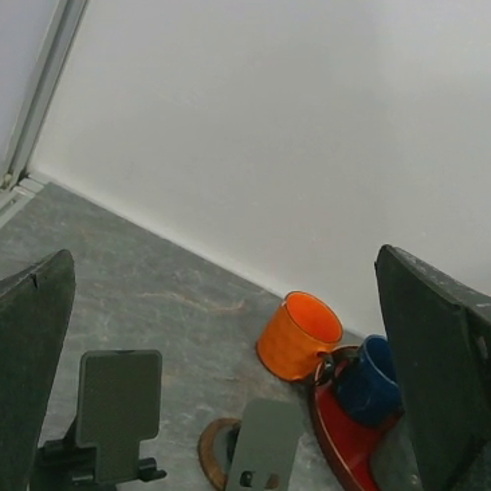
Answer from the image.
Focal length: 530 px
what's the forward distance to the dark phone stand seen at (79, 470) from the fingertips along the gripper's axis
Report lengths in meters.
roughly 0.007 meters

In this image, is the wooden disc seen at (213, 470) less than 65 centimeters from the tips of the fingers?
yes

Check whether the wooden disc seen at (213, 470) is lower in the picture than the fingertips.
yes

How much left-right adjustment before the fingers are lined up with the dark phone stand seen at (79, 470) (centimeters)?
10.7 centimeters to the left

